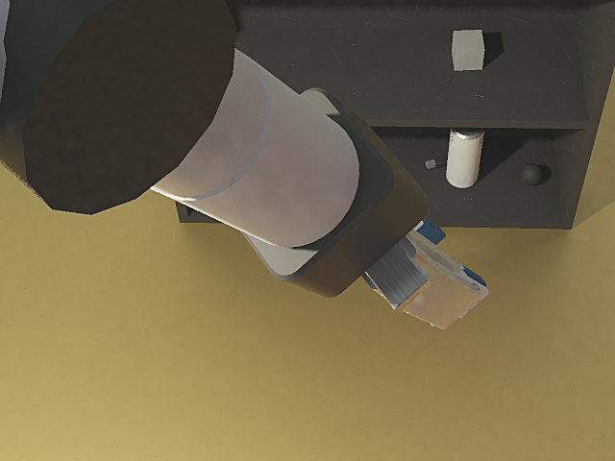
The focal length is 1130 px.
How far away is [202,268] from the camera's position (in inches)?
72.64

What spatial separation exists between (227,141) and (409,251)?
0.424 ft

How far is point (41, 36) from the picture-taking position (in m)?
0.236

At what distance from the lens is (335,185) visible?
1.218 ft

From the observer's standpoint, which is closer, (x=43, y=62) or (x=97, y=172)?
(x=43, y=62)

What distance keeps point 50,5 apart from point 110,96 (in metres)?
0.026

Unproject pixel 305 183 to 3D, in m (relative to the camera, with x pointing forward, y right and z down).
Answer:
(0.355, -0.001, -0.015)

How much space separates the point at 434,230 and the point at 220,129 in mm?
239

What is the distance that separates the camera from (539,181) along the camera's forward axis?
6.170 feet

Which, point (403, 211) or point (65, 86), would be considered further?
point (403, 211)

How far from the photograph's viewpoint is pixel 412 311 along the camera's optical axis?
446 millimetres

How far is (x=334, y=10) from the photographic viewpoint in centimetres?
174.3

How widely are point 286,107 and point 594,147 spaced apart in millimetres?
1703

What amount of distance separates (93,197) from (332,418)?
144.2 cm

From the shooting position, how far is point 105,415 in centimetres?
169.7

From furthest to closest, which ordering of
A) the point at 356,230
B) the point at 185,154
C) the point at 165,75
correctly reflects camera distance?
the point at 356,230 > the point at 185,154 > the point at 165,75

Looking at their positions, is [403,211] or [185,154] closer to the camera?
[185,154]

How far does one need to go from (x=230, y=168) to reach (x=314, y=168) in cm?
4.2

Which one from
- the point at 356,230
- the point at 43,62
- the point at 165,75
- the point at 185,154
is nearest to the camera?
the point at 43,62

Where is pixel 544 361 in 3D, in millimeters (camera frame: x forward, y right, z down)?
(1723, 361, 200)

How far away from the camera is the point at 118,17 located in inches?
9.46

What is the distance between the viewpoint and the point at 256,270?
72.41 inches

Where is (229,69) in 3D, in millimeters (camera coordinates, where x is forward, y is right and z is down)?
(281, -19, -40)
